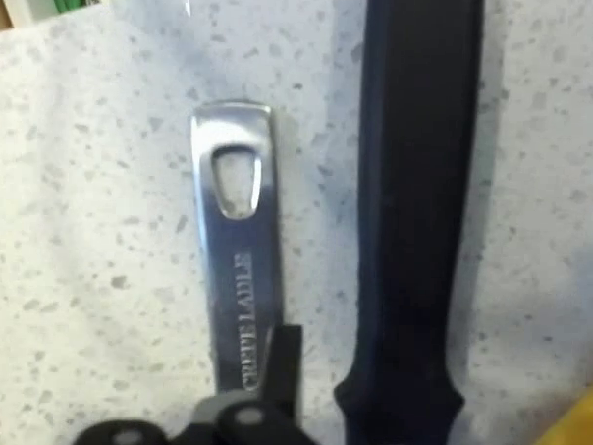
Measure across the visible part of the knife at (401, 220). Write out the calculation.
Real size ≈ 2.6 cm
Endpoints: (359, 218), (461, 223)
Apparent size = √((461 − 359)² + (223 − 218)²) = 102 px
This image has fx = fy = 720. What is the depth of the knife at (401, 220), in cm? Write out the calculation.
Distance from the camera = focal length × real size ÷ apparent size = 720 × 2.6 ÷ 102 = 18.4 cm
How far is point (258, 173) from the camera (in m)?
0.19
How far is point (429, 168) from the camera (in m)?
0.18
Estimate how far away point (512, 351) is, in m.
0.20
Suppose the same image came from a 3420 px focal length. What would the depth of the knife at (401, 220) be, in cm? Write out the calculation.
Distance from the camera = focal length × real size ÷ apparent size = 3420 × 2.6 ÷ 102 = 87.2 cm
